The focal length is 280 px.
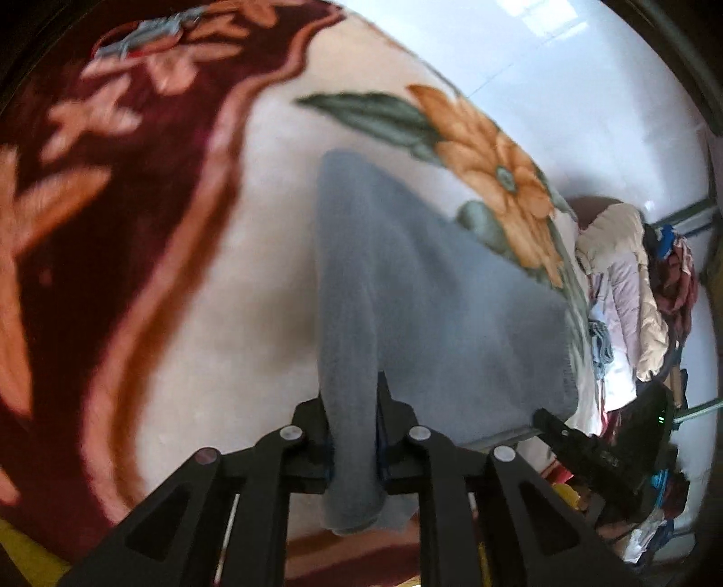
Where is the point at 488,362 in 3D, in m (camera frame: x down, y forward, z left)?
(0.042, 0.193, -0.107)

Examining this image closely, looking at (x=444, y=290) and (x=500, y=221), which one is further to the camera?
(x=500, y=221)

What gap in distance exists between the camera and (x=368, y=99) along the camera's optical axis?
28.5 cm

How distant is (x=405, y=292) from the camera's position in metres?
0.17

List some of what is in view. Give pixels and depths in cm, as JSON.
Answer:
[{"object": "grey pants", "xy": [420, 288], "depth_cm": 17.6}, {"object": "floral blanket", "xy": [189, 252], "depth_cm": 12.0}]

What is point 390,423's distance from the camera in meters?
0.09

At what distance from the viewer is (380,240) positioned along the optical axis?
0.17 metres

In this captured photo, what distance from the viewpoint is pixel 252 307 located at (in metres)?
0.13

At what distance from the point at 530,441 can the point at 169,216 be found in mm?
396

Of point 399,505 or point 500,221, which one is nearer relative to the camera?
point 399,505

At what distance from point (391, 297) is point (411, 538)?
0.17 meters

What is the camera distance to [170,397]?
9.8 cm

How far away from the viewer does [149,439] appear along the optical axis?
0.287 ft

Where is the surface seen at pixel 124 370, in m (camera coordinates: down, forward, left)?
(0.027, 0.090, 0.099)

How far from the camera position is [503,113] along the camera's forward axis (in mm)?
563

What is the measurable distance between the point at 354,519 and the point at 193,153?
0.688 feet

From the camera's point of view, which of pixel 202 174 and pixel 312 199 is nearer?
pixel 202 174

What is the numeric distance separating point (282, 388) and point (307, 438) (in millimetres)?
52
